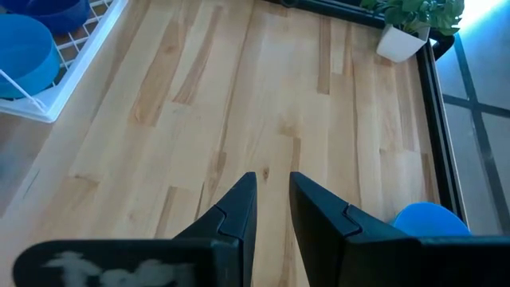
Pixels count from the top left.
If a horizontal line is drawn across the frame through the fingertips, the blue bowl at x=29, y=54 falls above it.
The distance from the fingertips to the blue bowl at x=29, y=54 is 403 mm.
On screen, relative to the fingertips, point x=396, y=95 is higher.
